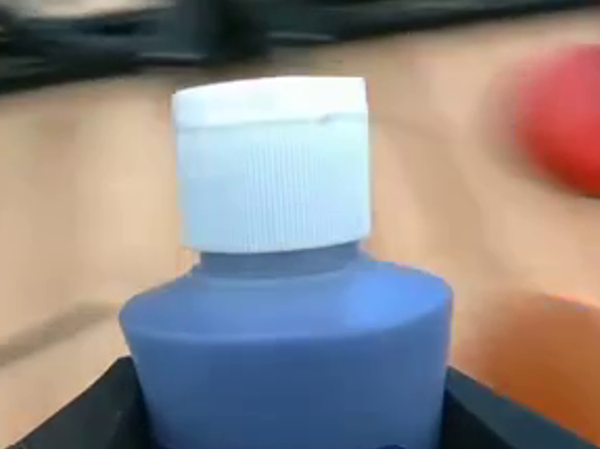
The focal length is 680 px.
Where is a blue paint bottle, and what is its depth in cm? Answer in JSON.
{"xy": [287, 341], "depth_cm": 7.8}
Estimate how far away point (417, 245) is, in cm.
44.2
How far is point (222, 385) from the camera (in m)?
0.081
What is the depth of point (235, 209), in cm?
8.6
